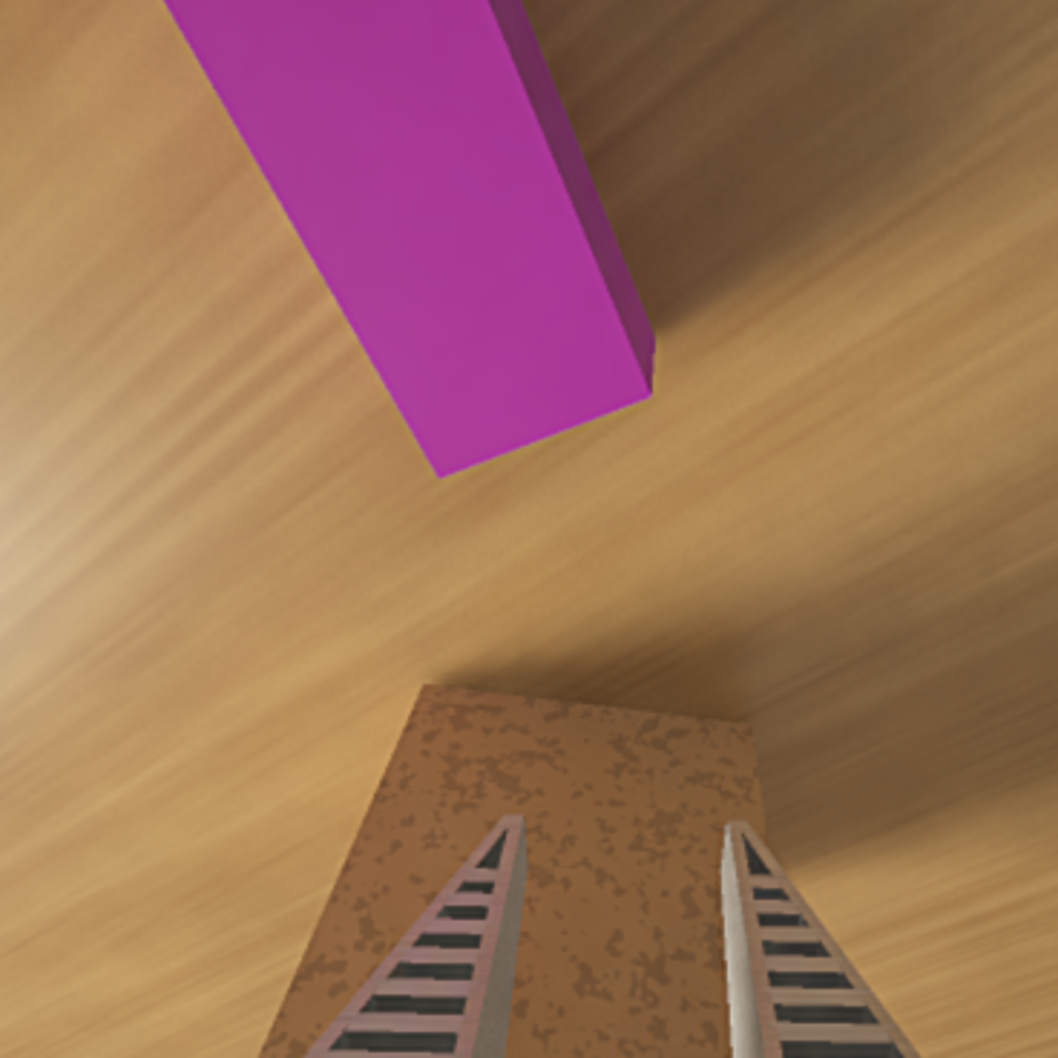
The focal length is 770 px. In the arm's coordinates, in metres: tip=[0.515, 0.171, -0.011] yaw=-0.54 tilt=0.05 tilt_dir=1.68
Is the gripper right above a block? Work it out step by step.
Block: pixel (372, 67)
Spot straight below the gripper: (640, 602)
Error right in the picture ≈ -0.031 m
Error up in the picture ≈ 0.086 m
Picture right, in the arm's axes = (cos(yaw), sin(yaw)) = (cos(-0.54), sin(-0.54)) = (0.858, -0.514)
Picture up, in the arm's axes = (-sin(yaw), cos(yaw)) = (0.514, 0.858)
Move = error right × picture right + error up × picture up = -0.031 × (0.858, -0.514) + 0.086 × (0.514, 0.858) = (0.018, 0.090) m
Goal = tip + move = (0.515, 0.171) + (0.018, 0.090) = (0.533, 0.261) m
Distance to move = √(0.018² + 0.090²) = 0.092 m
Lined up (within 0.02 m)? 0.092 ≥ 0.02, so no
